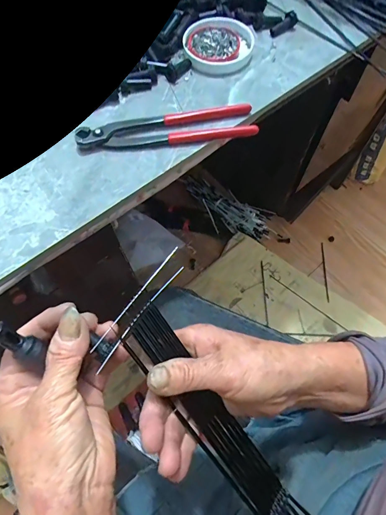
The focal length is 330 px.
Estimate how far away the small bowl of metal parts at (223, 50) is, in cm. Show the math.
Edge pixels: (182, 43), (254, 43)
Physical size across the line of sight ≈ 9.4 cm
Apparent size = 254 - 182 = 72 px
Distance from the camera = focal length · physical size / apparent size = 330 · 9.4 / 72 = 43.1 cm
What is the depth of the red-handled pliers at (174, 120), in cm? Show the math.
Edge pixels: (74, 139), (249, 113)
Physical size across the line of sight ≈ 19.5 cm
Apparent size = √((249 - 74)² + (139 - 113)²) = 177 px
Distance from the camera = focal length · physical size / apparent size = 330 · 19.5 / 177 = 36.4 cm
